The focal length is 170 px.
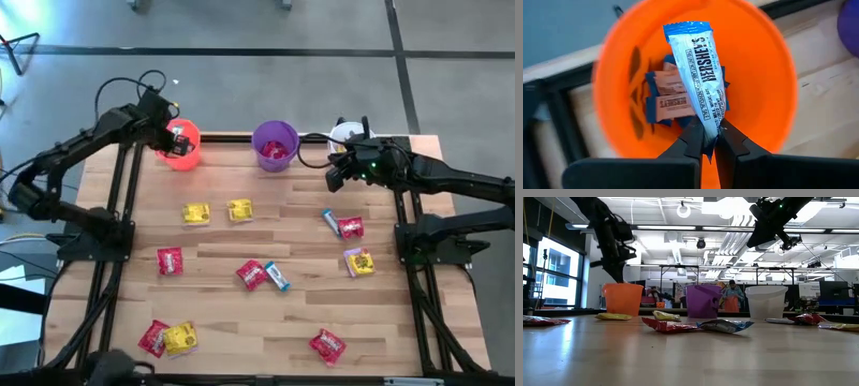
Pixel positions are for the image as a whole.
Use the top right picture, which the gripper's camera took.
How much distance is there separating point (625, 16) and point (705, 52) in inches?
2.55

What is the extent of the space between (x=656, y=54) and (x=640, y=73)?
0.029 metres

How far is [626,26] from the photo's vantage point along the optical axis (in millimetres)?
123

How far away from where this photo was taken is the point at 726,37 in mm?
164

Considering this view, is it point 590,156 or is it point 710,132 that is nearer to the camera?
point 710,132

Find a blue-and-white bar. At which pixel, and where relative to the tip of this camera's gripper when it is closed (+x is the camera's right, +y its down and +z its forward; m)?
(698, 73), offset (-0.006, -0.032, -0.012)

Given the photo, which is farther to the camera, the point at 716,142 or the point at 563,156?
the point at 563,156

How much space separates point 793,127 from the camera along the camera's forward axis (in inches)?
9.55

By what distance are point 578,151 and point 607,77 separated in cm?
13.3

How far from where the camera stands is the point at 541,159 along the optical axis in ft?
0.681

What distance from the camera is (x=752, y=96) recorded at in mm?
168

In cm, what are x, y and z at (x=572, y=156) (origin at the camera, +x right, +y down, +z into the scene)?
(-14.3, 7.2, 20.0)

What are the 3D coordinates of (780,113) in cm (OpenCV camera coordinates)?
(6.9, 1.3, 13.2)

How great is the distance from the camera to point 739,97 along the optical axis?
188 millimetres

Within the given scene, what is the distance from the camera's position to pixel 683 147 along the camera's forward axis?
66 mm

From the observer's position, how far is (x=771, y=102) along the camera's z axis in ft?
0.472

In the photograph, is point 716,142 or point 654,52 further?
point 654,52

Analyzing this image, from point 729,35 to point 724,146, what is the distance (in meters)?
0.120
